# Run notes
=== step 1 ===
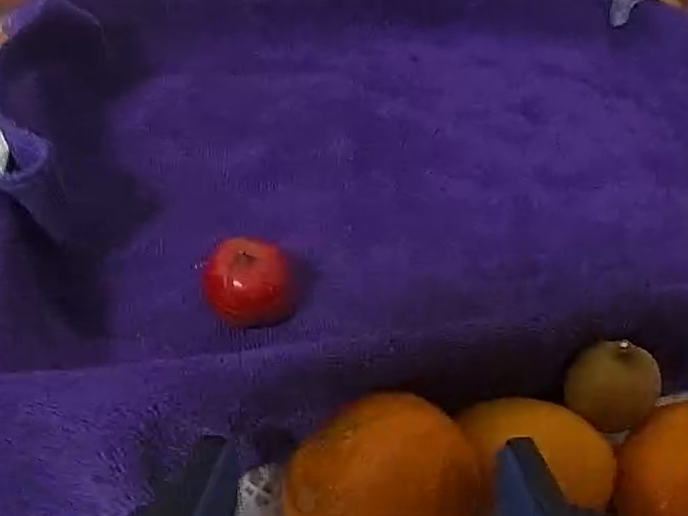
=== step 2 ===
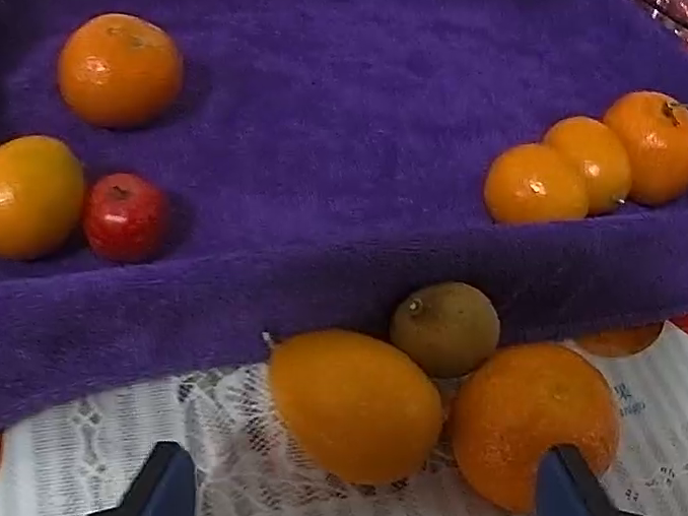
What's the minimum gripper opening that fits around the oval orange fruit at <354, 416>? Around 42 millimeters, I'd say.
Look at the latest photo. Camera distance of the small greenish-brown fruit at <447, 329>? 143 millimeters or so.
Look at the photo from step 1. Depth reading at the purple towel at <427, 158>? It's roughly 228 millimeters from the lens.
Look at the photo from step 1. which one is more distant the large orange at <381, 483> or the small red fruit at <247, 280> The small red fruit is farther.
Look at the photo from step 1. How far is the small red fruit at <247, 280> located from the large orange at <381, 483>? Approximately 66 millimeters.
